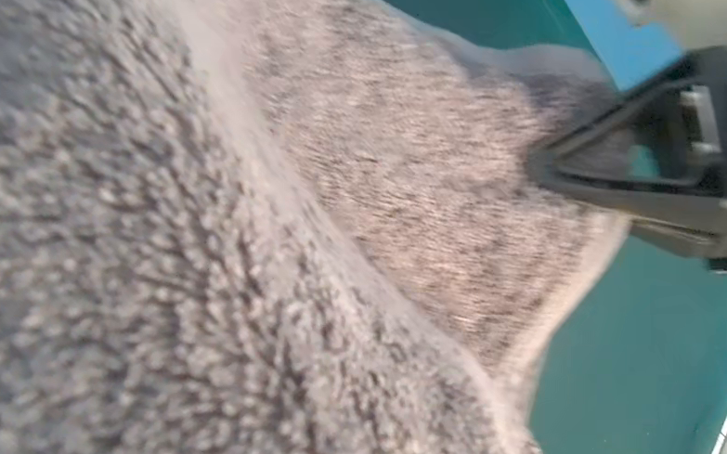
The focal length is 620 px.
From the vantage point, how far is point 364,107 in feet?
0.771

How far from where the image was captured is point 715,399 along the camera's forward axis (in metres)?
0.474

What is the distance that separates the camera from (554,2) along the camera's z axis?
0.433 metres

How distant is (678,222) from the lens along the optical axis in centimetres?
22.7

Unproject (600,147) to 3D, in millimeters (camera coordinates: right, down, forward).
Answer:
(95, -29, 242)

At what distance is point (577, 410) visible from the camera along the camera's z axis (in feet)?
1.296

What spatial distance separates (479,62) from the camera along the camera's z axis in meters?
0.265

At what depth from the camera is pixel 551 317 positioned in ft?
0.790

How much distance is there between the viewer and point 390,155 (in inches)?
9.21

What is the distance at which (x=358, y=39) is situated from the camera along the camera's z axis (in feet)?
0.807

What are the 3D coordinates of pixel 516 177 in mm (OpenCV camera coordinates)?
(61, -18, 244)

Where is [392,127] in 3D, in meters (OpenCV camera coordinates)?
(0.012, -0.035, 0.238)
